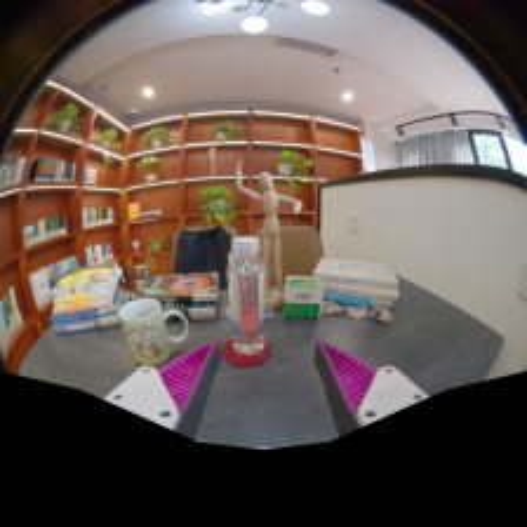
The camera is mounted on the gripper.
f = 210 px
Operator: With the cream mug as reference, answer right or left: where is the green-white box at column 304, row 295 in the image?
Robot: right
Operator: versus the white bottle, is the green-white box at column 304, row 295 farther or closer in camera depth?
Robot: farther
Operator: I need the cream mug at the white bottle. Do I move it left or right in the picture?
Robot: right
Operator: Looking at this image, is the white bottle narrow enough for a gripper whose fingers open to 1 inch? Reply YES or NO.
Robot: NO
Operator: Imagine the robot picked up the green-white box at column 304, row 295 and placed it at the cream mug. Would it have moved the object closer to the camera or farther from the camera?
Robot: closer
